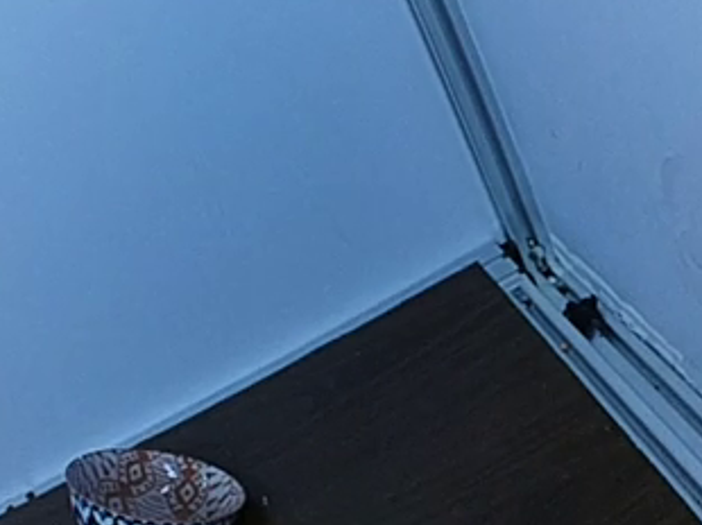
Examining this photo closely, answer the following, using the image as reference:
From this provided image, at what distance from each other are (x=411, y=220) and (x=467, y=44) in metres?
0.155

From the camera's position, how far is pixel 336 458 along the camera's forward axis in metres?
0.509

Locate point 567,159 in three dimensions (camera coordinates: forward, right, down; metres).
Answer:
(0.475, 0.138, -0.065)

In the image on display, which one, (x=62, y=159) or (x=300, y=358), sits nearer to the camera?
(x=62, y=159)

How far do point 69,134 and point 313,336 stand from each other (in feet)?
0.851

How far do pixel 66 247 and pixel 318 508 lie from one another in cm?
27.5

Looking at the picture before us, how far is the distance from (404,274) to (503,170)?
0.123 meters

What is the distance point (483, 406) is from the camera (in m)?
0.488

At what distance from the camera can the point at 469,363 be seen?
0.527 m

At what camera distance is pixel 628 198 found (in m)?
0.411

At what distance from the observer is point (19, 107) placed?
1.698 feet

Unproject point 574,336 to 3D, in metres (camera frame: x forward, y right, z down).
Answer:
(0.502, 0.150, 0.051)

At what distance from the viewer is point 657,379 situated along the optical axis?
44.1 centimetres

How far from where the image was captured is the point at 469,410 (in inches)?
19.34

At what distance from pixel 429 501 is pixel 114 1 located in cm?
39.3

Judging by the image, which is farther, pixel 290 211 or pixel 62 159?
pixel 290 211

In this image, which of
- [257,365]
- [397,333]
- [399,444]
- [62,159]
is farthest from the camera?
[257,365]

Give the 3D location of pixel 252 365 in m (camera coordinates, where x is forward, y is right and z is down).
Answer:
(0.646, -0.084, 0.087)

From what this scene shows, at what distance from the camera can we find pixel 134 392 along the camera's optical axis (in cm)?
63.5

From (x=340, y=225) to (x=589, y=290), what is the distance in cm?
20.3

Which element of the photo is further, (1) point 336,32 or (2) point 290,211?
(2) point 290,211

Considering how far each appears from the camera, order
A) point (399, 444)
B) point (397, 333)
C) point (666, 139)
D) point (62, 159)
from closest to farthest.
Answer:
1. point (666, 139)
2. point (399, 444)
3. point (62, 159)
4. point (397, 333)

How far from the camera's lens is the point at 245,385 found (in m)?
0.629
